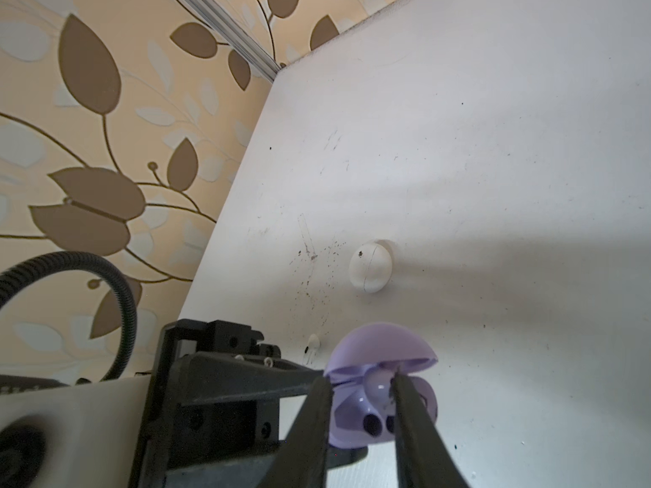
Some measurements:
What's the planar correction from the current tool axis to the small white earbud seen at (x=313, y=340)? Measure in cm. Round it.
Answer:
5 cm to the left and 16 cm down
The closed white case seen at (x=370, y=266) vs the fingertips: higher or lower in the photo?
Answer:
higher
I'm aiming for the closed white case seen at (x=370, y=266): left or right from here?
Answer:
right
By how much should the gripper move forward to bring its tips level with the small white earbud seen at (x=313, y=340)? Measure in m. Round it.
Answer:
0.17 m
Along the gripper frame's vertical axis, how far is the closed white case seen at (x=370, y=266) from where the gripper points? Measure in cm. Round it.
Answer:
7 cm down
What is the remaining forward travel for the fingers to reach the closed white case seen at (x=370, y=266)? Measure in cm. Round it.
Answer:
18 cm
